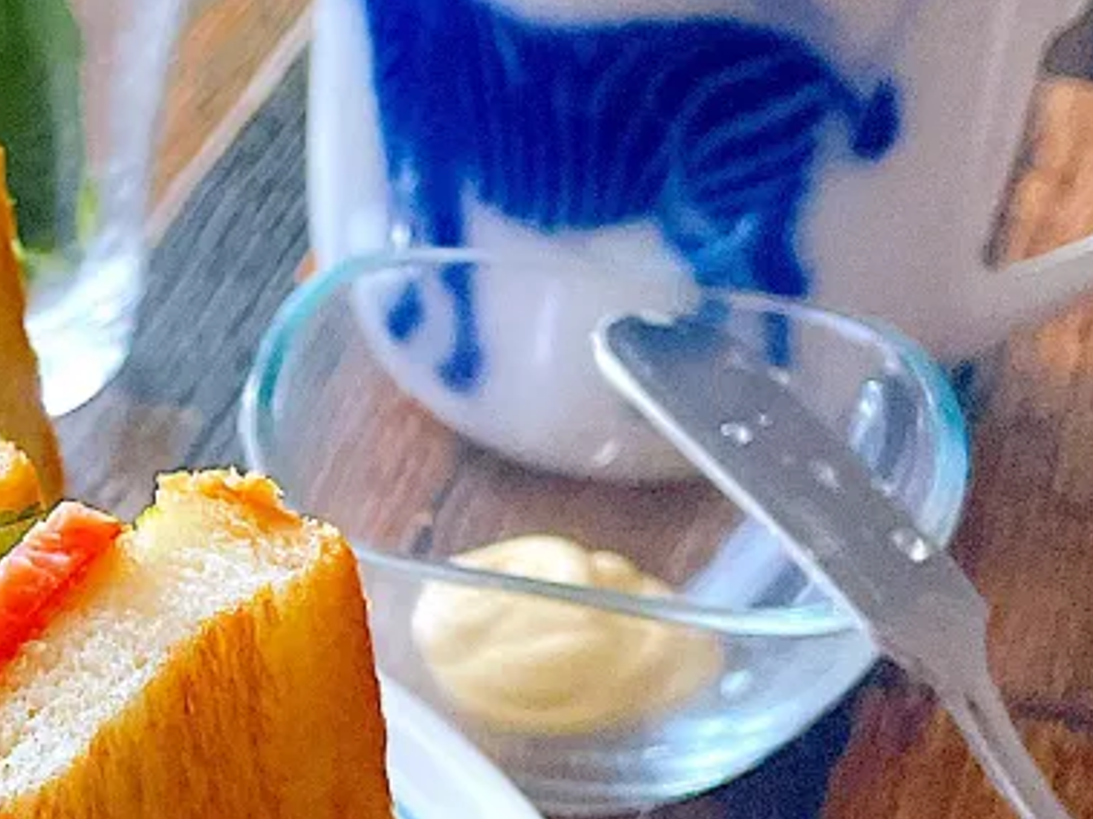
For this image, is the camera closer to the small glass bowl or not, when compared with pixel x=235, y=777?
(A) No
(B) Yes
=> A
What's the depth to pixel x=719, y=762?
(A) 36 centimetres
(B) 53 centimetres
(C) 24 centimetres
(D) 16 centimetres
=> A
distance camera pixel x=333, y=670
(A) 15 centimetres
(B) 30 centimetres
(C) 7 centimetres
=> B
